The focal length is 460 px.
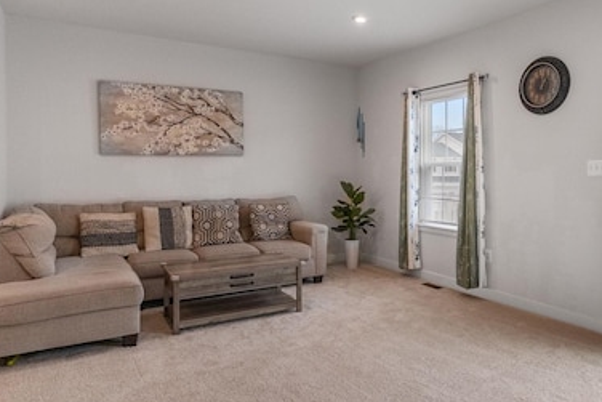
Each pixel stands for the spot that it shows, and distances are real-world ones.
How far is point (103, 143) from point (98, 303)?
7.33 ft

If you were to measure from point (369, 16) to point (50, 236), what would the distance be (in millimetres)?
3242

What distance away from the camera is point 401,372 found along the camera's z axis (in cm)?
290

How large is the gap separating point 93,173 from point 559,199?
4.58 m

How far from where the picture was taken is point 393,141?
18.7 ft

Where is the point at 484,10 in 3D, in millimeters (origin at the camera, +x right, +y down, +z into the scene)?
(1664, -1733, 3881)

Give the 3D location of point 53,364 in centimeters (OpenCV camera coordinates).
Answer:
(-156, 104, 335)

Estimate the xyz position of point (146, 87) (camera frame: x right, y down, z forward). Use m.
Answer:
(-1.63, -1.25, 5.26)

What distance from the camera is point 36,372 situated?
128 inches

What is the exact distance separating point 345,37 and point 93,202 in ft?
10.4

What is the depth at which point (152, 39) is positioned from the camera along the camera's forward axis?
5281 millimetres

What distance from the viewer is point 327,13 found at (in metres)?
4.20

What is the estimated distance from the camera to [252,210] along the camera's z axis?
18.0 feet

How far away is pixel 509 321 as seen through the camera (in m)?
3.72

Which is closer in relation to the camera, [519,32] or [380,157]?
[519,32]

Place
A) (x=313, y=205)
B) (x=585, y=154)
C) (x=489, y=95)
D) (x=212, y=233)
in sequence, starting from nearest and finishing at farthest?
1. (x=585, y=154)
2. (x=489, y=95)
3. (x=212, y=233)
4. (x=313, y=205)

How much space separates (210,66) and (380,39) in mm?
2018

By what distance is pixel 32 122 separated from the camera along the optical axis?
491cm

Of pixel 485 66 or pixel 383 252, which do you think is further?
pixel 383 252

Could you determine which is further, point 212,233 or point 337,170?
point 337,170

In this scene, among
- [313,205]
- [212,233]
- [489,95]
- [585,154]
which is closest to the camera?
[585,154]

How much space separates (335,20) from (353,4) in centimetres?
47

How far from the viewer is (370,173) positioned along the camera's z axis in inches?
243
